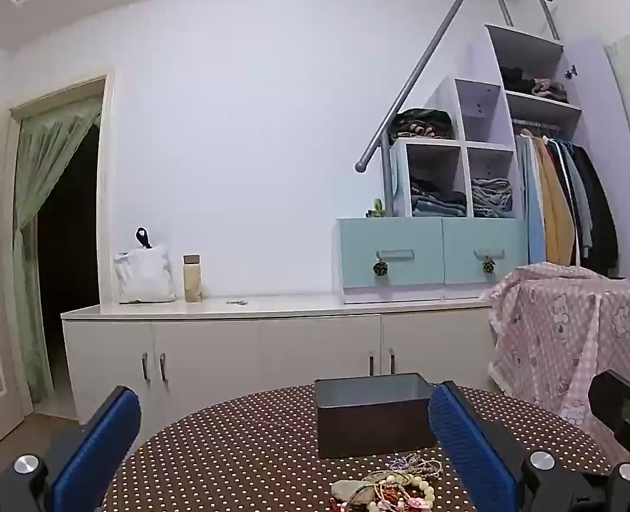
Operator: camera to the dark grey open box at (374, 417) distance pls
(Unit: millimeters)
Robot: 361 mm
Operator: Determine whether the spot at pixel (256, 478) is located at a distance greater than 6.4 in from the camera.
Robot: yes
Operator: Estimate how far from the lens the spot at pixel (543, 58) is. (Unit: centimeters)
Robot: 133.9 cm
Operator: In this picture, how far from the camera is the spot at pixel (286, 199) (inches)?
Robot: 61.8 in
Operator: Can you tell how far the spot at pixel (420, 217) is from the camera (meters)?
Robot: 1.210 m
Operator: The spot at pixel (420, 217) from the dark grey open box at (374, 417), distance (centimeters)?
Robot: 95.1 cm
